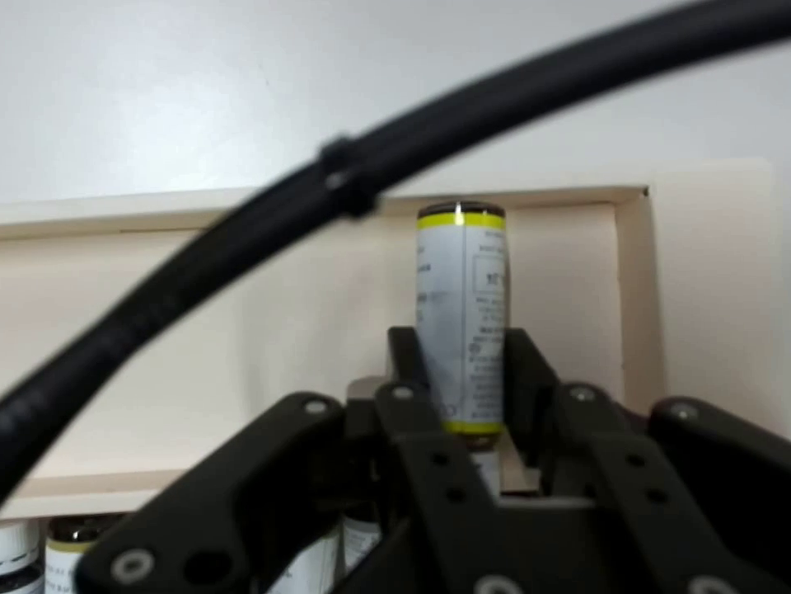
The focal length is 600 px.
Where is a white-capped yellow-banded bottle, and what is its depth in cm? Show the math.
Pixel: (463, 281)
Edge pixels: (416, 324), (505, 324)
Apparent size = 505 - 416 = 89 px
Physical size ~ 2.3 cm
Distance from the camera = focal length * physical size / apparent size = 600 * 2.3 / 89 = 15.5 cm
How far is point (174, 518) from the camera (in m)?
0.09
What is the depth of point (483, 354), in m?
0.15
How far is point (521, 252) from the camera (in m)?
0.20
